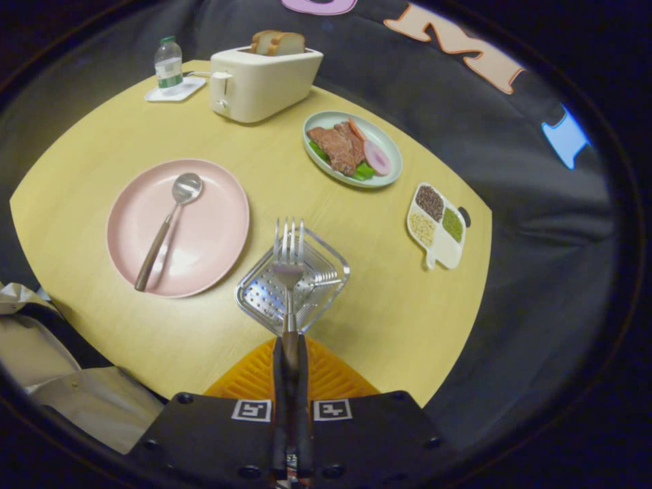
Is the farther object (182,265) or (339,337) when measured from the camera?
(339,337)

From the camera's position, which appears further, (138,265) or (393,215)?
(393,215)

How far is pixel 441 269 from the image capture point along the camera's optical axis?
38.0 centimetres

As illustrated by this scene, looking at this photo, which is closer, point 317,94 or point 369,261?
point 369,261

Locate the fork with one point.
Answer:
[288,261]

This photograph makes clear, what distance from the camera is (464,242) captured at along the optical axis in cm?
42.6

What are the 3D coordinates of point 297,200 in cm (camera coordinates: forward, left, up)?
(33.1, 4.2, 7.7)

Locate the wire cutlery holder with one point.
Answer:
(323, 281)

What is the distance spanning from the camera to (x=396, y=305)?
332mm

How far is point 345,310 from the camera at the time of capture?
1.002 ft

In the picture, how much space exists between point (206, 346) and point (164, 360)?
0.075m

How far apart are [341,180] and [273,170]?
11.1 cm

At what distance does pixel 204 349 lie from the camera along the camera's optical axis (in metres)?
0.229

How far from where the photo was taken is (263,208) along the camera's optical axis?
1.019 ft

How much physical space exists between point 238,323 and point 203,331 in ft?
0.163

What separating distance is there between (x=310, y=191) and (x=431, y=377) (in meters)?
0.453

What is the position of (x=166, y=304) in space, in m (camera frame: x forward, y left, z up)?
(0.228, 0.208, -0.091)

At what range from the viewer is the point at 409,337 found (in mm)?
324

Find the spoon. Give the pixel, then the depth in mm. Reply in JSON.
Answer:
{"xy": [188, 187], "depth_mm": 263}

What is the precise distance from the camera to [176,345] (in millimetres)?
216

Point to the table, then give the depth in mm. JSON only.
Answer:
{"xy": [397, 312], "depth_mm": 329}

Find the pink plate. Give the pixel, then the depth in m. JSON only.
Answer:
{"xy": [214, 224], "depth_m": 0.270}
